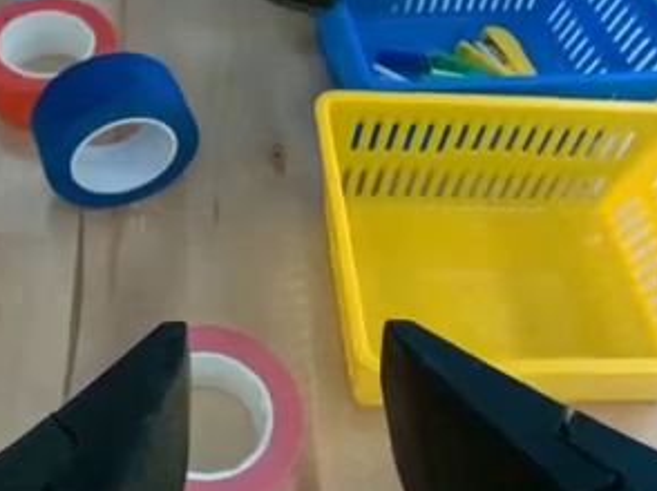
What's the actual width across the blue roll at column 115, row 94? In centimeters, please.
5.7cm
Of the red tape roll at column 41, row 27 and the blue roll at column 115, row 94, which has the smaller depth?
The blue roll
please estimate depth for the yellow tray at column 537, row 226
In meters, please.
0.315m
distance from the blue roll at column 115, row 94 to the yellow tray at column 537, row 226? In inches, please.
7.4in
